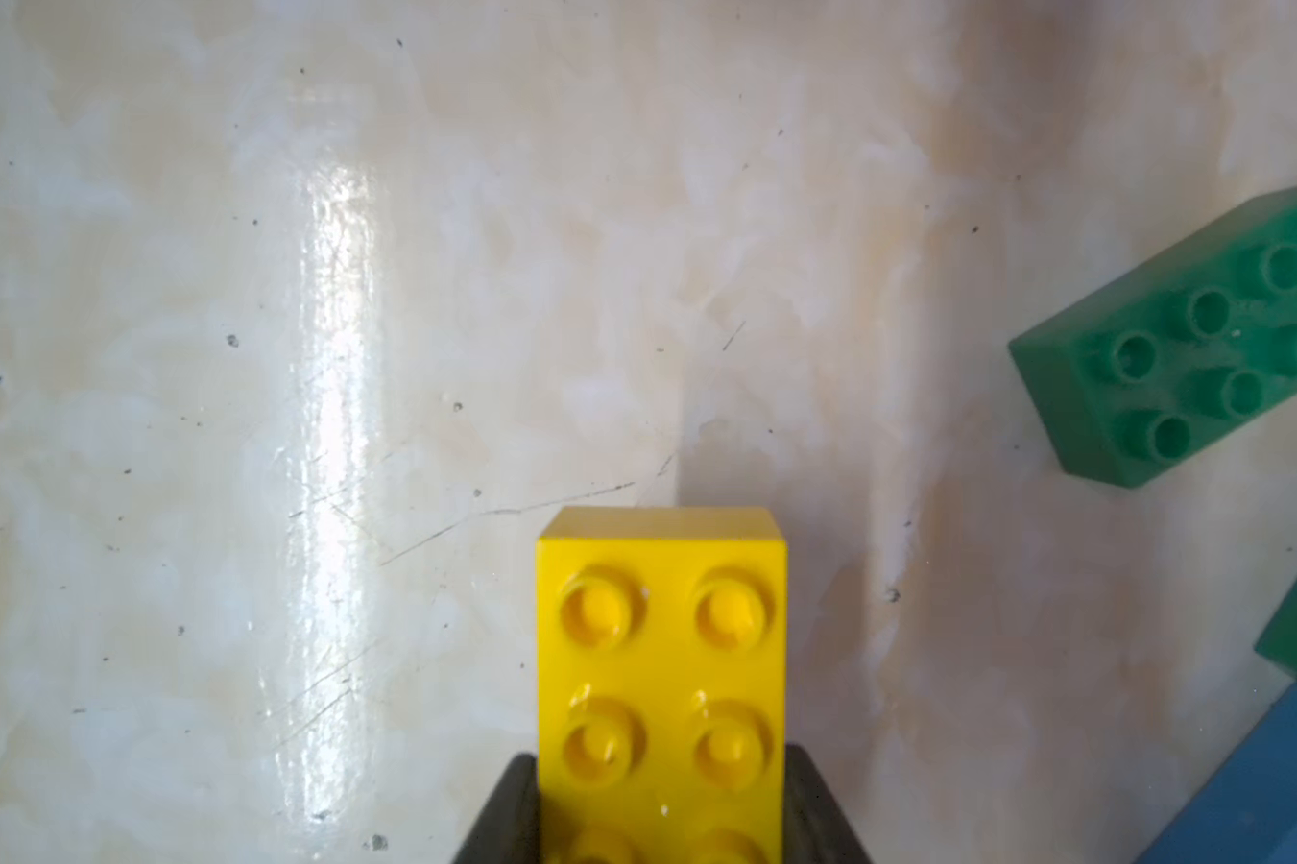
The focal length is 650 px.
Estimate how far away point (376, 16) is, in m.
0.130
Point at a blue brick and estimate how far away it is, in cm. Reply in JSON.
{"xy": [1295, 861], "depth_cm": 13.3}
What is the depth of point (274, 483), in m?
0.135
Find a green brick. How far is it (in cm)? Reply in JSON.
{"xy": [1257, 305], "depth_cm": 12.6}
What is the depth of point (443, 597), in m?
0.139
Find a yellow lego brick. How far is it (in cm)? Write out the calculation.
Pixel: (661, 585)
Opposite edges: (539, 717), (784, 720)
Apparent span = √((784 − 539)² + (720 − 717)²) = 245 px
Physical span ≈ 3.0 cm
Distance = focal length × physical span ÷ apparent span = 650 × 3.0 ÷ 245 = 8.0 cm
